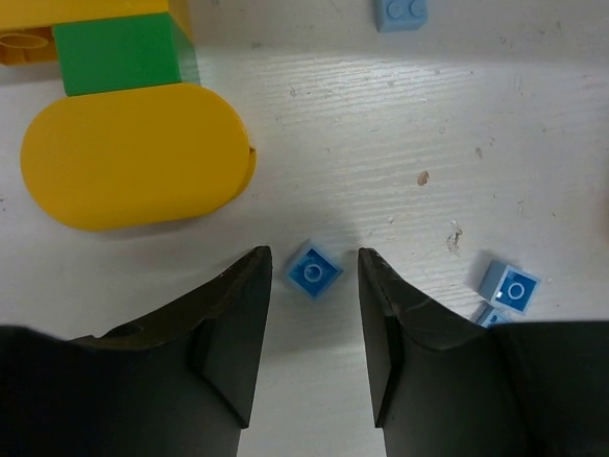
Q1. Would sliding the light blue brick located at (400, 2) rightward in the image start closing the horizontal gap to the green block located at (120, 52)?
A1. no

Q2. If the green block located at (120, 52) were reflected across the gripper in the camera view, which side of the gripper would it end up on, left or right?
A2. right

